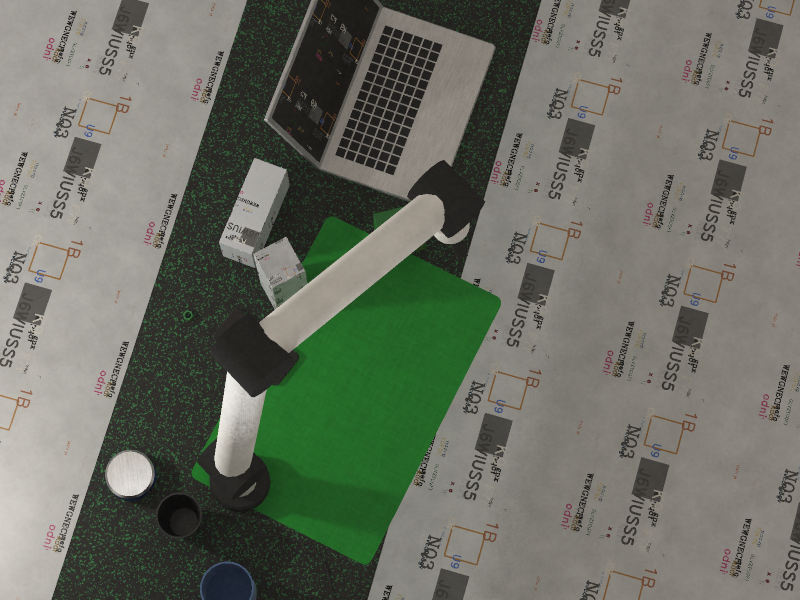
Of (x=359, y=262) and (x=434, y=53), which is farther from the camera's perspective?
(x=434, y=53)

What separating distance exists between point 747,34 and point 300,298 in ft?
6.31

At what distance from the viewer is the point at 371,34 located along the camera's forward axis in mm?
3753

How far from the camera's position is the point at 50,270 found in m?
4.36

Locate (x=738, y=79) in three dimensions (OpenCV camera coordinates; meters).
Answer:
(0.732, -0.477, 4.466)

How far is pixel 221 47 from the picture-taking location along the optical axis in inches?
176.33

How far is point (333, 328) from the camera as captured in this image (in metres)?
3.64

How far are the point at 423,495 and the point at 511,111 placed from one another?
0.85m

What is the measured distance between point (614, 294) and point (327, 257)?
0.90 m

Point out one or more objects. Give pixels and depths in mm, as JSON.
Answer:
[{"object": "box", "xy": [280, 271], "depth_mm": 3447}]

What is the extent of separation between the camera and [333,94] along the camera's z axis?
3.68 m

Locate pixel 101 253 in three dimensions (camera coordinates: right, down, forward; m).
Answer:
(-0.631, -0.098, 4.368)

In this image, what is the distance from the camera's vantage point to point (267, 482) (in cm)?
353.7

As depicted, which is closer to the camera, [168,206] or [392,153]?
[392,153]

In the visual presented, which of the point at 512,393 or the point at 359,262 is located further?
the point at 512,393

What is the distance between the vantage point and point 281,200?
3.67m

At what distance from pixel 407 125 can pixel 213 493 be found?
747 millimetres

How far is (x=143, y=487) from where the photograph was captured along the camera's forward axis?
3.53 m
